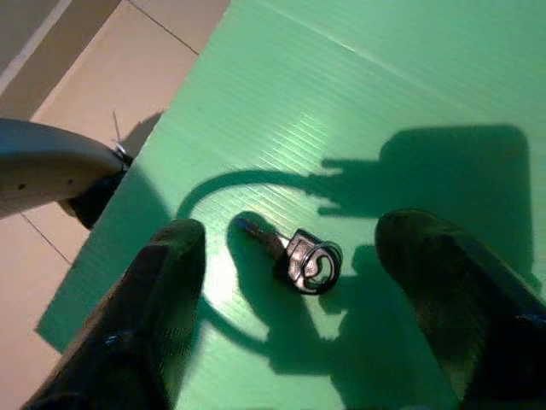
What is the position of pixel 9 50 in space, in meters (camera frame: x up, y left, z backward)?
(0.312, 0.547, -0.712)

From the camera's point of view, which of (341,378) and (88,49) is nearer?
(341,378)

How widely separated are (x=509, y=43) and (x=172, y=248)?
13.2cm

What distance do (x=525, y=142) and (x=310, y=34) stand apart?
86mm

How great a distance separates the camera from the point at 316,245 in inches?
4.87

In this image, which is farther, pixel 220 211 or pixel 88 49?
pixel 88 49

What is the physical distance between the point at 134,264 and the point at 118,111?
753 millimetres

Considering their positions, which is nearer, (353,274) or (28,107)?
(353,274)

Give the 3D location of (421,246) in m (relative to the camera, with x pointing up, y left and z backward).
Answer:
(-0.010, -0.035, -0.081)

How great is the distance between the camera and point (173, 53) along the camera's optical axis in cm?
71.6

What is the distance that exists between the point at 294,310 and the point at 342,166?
55mm

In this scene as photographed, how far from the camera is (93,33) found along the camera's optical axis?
775 millimetres

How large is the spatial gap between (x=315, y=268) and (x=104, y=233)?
87 millimetres

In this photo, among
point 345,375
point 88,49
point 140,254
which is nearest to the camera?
point 140,254

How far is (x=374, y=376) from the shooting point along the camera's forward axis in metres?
0.119

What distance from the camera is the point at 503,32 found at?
122 mm

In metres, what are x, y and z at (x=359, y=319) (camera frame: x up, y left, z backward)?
(-0.041, -0.030, -0.121)

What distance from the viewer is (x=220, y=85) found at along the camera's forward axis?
0.454 ft

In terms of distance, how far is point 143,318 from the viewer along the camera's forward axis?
0.200 feet

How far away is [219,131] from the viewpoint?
0.137 m

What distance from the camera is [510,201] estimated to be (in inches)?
4.66

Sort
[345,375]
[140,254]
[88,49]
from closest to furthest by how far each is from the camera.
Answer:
1. [140,254]
2. [345,375]
3. [88,49]

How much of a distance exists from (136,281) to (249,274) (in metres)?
0.065
